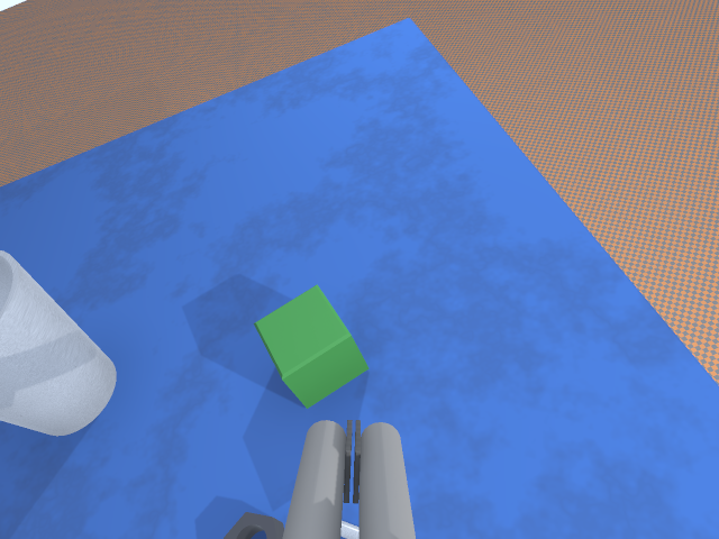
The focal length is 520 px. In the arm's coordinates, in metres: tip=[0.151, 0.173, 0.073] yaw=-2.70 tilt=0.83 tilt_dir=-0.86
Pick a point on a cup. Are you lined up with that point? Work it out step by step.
Cup: pixel (46, 359)
Spot straight below the gripper: (424, 533)
Offset right in the picture ≈ -0.192 m
Offset up in the picture ≈ 0.076 m
Picture right, in the arm's axes = (cos(yaw), sin(yaw)) = (cos(-2.70), sin(-2.70)) = (-0.904, -0.427)
Picture up, in the arm's axes = (-sin(yaw), cos(yaw)) = (0.427, -0.904)
Move = offset right × picture right + offset up × picture up = -0.192 × (-0.904, -0.427) + 0.076 × (0.427, -0.904) = (0.206, 0.013) m
Goal = tip + move = (0.151, 0.173) + (0.206, 0.013) = (0.357, 0.186) m
Distance to move = √(0.206² + 0.013²) = 0.206 m
Lined up (within 0.02 m)? 0.206 ≥ 0.02, so no
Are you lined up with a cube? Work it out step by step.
Cube: pixel (310, 347)
Spot straight below the gripper: (424, 533)
Offset right in the picture ≈ -0.049 m
Offset up in the picture ≈ 0.079 m
Picture right, in the arm's axes = (cos(yaw), sin(yaw)) = (cos(-2.70), sin(-2.70)) = (-0.904, -0.427)
Picture up, in the arm's axes = (-sin(yaw), cos(yaw)) = (0.427, -0.904)
Move = offset right × picture right + offset up × picture up = -0.049 × (-0.904, -0.427) + 0.079 × (0.427, -0.904) = (0.078, -0.050) m
Goal = tip + move = (0.151, 0.173) + (0.078, -0.050) = (0.229, 0.123) m
Distance to move = √(0.078² + (-0.050)²) = 0.093 m
Lined up (within 0.02 m)? 0.093 ≥ 0.02, so no
